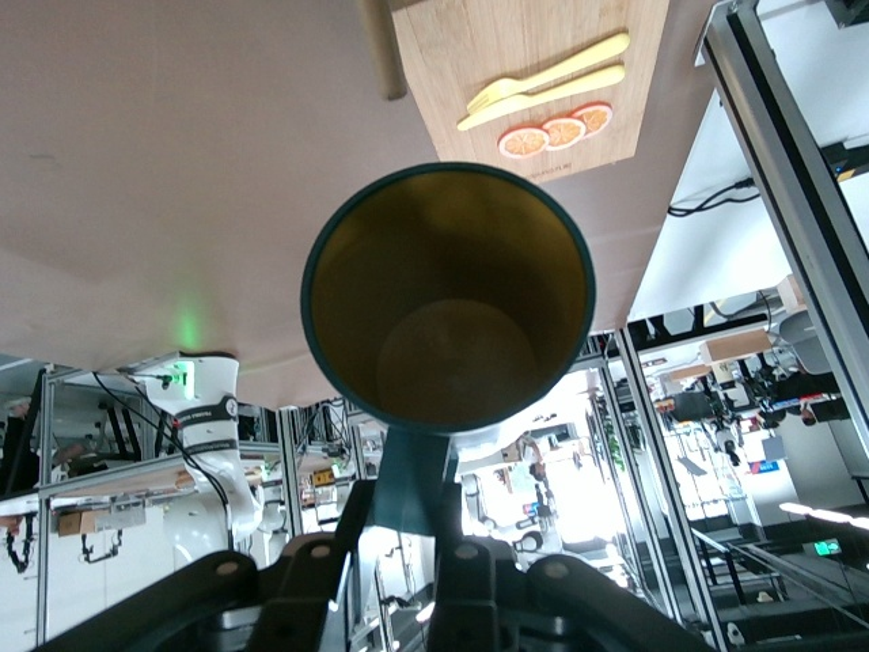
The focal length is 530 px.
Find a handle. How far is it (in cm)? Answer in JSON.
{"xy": [617, 44], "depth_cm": 48.5}
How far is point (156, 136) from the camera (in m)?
0.51
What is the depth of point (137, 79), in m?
0.44
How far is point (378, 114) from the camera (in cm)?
54.7
